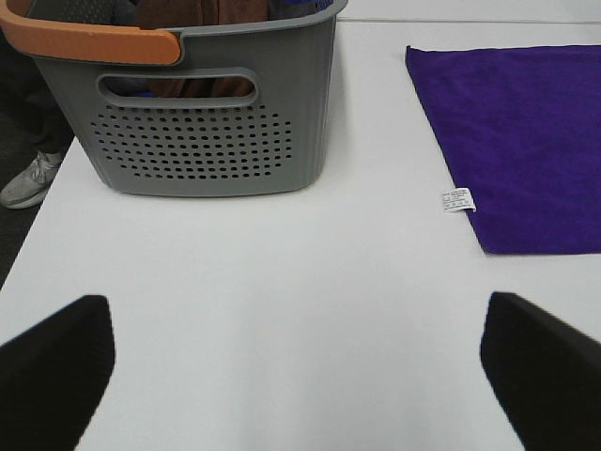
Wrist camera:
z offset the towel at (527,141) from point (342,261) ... 99 mm
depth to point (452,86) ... 578 mm
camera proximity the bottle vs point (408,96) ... No bottle visible
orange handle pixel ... (94,42)
